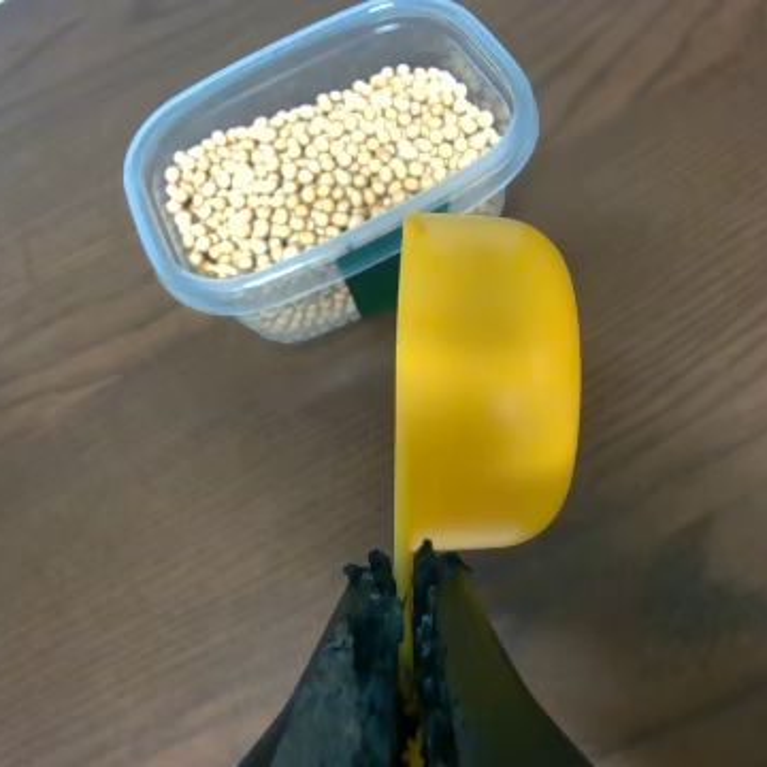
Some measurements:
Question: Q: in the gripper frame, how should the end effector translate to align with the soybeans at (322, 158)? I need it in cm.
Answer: 2.9 centimetres to the left; 3.5 centimetres up

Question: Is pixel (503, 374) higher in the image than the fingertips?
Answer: yes

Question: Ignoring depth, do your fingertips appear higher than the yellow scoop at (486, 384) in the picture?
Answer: no

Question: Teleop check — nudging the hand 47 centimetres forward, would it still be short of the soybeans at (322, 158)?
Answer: no

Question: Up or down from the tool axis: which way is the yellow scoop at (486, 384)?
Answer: up

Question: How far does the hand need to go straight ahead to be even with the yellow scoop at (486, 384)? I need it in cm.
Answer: 2.1 centimetres

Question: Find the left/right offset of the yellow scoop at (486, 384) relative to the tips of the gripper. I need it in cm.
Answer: 1.4 centimetres to the right

